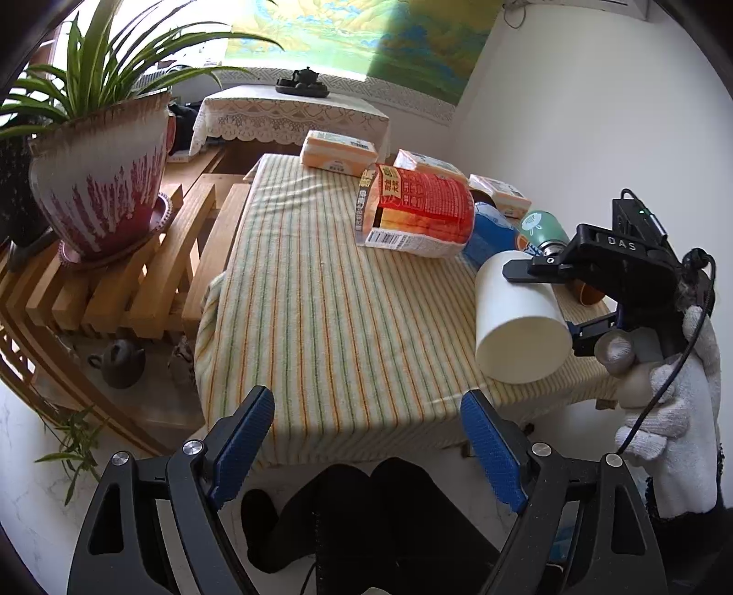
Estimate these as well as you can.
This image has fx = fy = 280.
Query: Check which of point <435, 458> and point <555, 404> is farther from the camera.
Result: Probably point <435, 458>.
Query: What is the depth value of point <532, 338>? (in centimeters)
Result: About 16.7 centimetres from the camera.
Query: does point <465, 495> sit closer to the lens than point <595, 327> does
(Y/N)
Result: N
